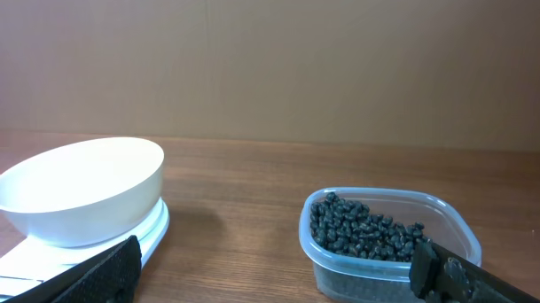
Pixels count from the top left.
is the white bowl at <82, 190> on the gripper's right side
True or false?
false
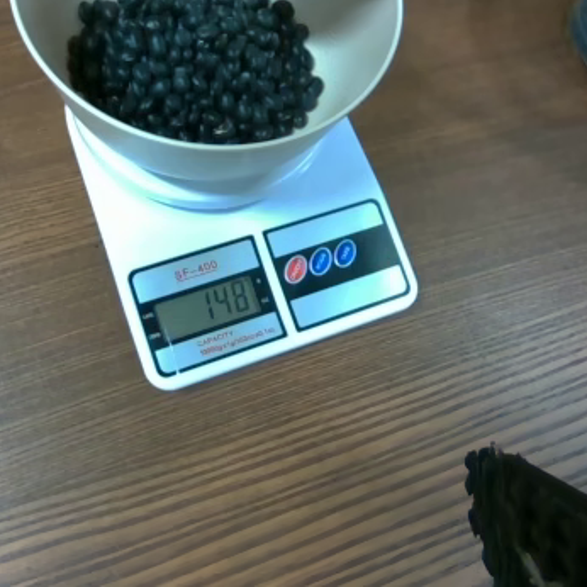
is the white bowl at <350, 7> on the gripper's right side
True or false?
true
